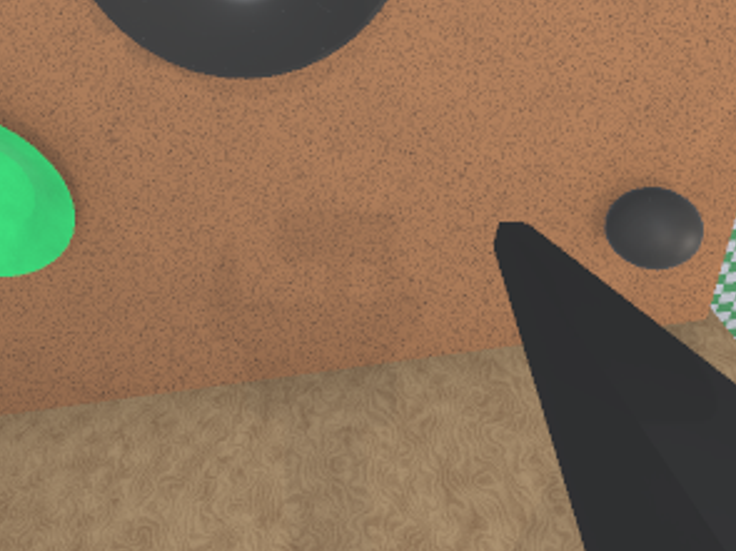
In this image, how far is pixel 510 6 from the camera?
0.327 meters

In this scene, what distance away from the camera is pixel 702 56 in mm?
369

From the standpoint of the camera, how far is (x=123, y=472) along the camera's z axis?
0.523 m

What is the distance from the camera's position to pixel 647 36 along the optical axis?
0.354 meters

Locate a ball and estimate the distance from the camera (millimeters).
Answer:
[654,228], 405 millimeters

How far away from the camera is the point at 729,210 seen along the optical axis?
0.468 m
